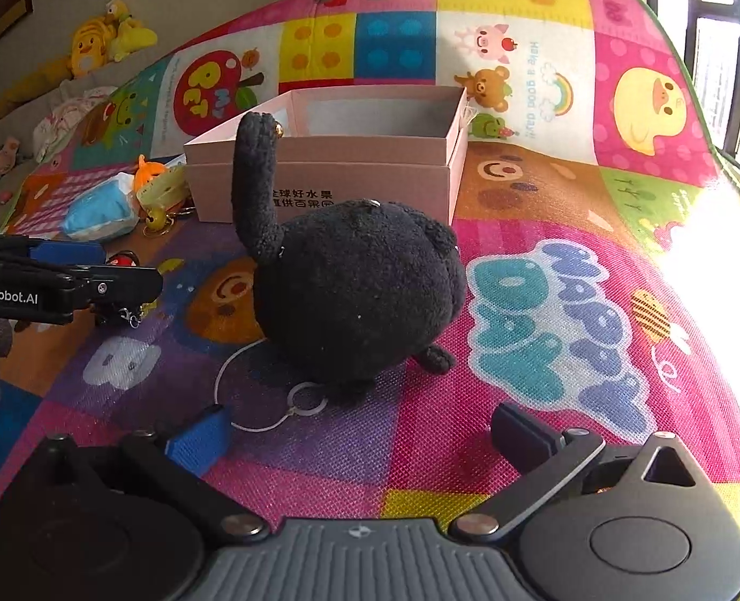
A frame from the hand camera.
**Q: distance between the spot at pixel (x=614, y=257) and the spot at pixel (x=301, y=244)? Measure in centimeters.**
Estimated: 22 cm.

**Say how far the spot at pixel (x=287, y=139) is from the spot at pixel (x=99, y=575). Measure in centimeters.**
Looks like 25 cm.

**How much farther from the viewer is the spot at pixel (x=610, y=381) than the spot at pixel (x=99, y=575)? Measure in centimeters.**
Approximately 12 cm.

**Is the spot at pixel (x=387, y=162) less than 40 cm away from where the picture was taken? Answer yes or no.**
yes

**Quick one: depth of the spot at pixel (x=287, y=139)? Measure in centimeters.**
It's about 24 cm away.

